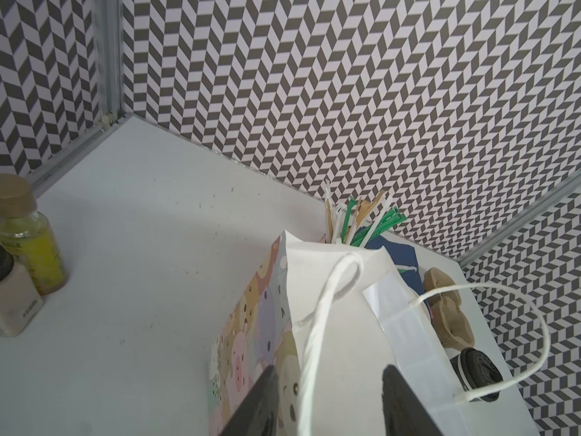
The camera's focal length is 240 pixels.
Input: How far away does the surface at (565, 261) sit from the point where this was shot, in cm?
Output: 62.7 cm
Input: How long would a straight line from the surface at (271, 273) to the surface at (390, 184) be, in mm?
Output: 630 mm
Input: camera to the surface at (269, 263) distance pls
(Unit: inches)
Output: 7.7 in
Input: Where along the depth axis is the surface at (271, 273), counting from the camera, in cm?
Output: 18.3 cm
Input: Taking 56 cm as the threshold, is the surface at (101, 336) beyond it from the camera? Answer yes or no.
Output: no
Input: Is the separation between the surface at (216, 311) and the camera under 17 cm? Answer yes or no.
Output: no
